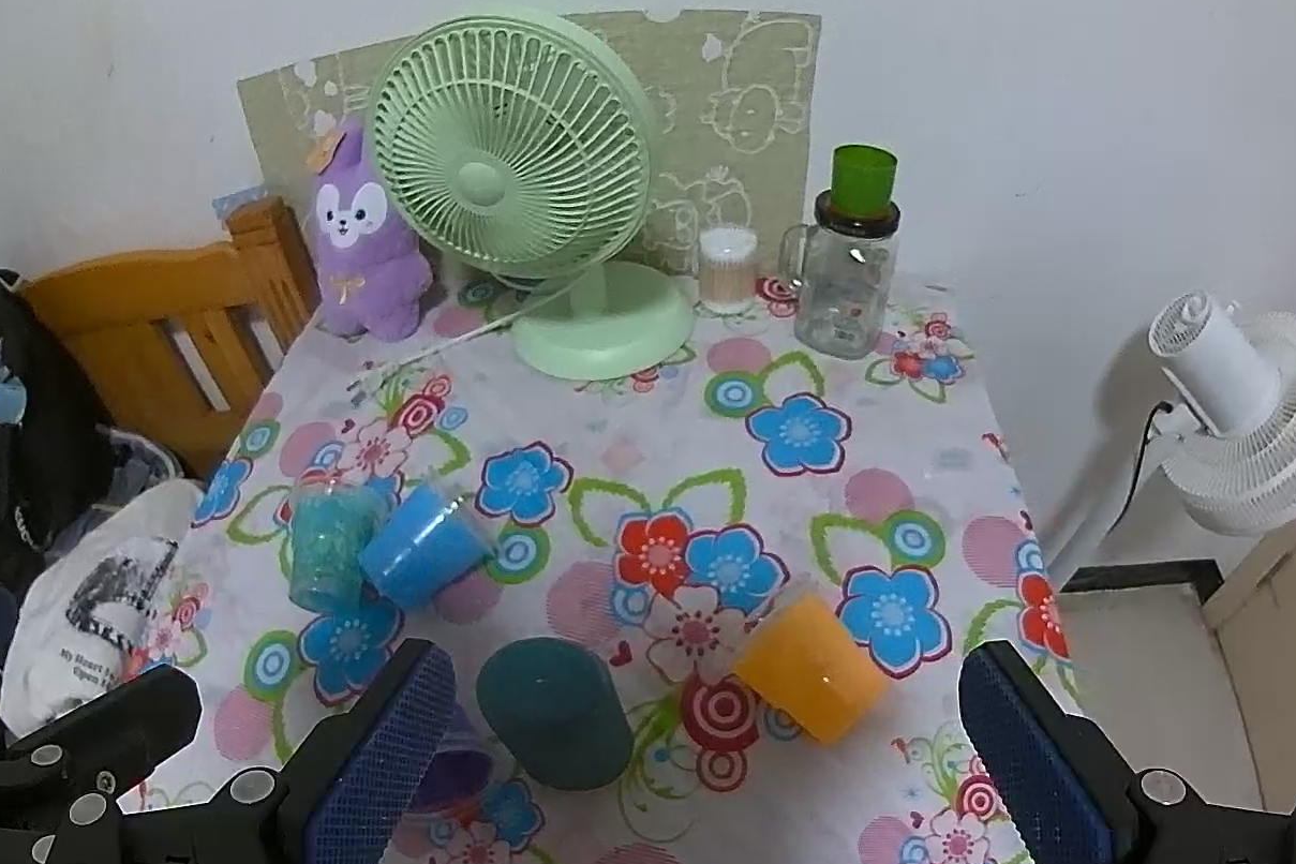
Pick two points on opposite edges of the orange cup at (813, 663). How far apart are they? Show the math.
True size ~ 5.8 cm
Edges: (774, 707), (845, 629)
Size in the image = sqrt((845 - 774)**2 + (707 - 629)**2) = 105 px
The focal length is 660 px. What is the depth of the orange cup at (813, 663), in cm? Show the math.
Depth = focal length * true size / size in the image = 660 * 5.8 / 105 = 36.5 cm
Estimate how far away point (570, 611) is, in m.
0.422
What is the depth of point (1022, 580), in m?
0.434
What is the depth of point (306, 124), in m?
0.533
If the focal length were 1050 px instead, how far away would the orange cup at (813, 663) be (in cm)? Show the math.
Depth = focal length * true size / size in the image = 1050 * 5.8 / 105 = 58.0 cm
